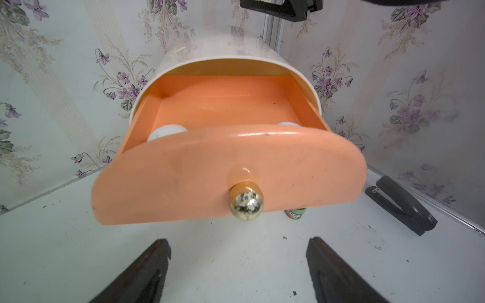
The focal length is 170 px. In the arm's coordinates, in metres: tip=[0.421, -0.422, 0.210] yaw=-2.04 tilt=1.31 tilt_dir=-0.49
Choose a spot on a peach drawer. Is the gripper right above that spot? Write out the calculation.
Peach drawer: at (231, 167)
Where the gripper would land: below the image
Gap right in the image ≈ -0.006 m
Gap up in the image ≈ 0.029 m
Image right, in the arm's axes = (cos(yaw), sin(yaw)) = (cos(-2.04), sin(-2.04)) = (-0.452, -0.892)
Image up, in the arm's axes = (-sin(yaw), cos(yaw)) = (0.892, -0.452)
Move = gap right × image right + gap up × image up = -0.006 × (-0.452, -0.892) + 0.029 × (0.892, -0.452) = (0.029, -0.008) m
Goal = tip + move = (0.421, -0.422) + (0.029, -0.008) = (0.450, -0.430) m
Distance to move = √(0.029² + (-0.008)²) = 0.030 m
Lined up (within 0.02 m)? 0.030 ≥ 0.02, so no
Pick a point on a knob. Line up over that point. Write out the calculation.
Knob: at (245, 204)
Where the gripper would land: below the image
Gap right in the image ≈ 0.003 m
Gap up in the image ≈ 0.017 m
Image right, in the arm's axes = (cos(yaw), sin(yaw)) = (cos(-2.04), sin(-2.04)) = (-0.452, -0.892)
Image up, in the arm's axes = (-sin(yaw), cos(yaw)) = (0.892, -0.452)
Move = gap right × image right + gap up × image up = 0.003 × (-0.452, -0.892) + 0.017 × (0.892, -0.452) = (0.014, -0.010) m
Goal = tip + move = (0.421, -0.422) + (0.014, -0.010) = (0.435, -0.432) m
Distance to move = √(0.014² + (-0.010)²) = 0.017 m
Already lined up (within 0.02 m)? 0.017 < 0.02, so yes
